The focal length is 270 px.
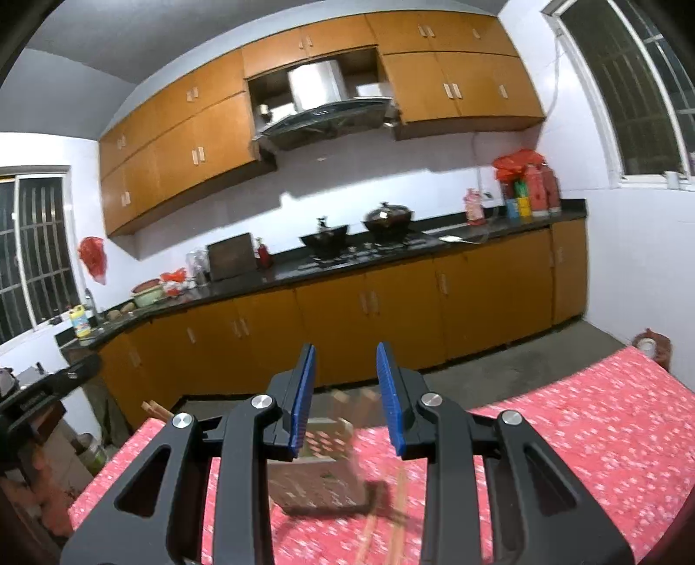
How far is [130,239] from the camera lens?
193.5cm

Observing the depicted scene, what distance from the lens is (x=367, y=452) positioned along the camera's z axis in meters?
0.368

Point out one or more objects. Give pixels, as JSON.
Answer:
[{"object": "cloth", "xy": [587, 435]}]

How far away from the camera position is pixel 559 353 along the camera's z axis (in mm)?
1196

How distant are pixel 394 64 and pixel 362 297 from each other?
145.7 cm

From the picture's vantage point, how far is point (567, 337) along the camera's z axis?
4.255 feet

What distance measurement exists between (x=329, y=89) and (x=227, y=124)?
2.238ft

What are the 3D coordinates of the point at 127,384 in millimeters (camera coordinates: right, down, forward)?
(-1338, 620, 1129)

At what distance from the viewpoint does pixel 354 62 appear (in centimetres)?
139.8

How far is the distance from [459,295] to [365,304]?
1.688 feet

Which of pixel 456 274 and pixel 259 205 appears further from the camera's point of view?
pixel 259 205

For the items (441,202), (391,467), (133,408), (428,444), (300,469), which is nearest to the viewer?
(428,444)

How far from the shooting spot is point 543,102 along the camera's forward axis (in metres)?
1.170

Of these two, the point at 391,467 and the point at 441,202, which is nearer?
the point at 391,467

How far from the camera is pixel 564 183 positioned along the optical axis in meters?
1.326

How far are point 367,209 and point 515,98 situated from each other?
138.0cm

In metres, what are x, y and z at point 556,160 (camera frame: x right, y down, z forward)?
(1.491, -0.868, 1.325)

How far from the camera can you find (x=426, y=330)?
1416 millimetres
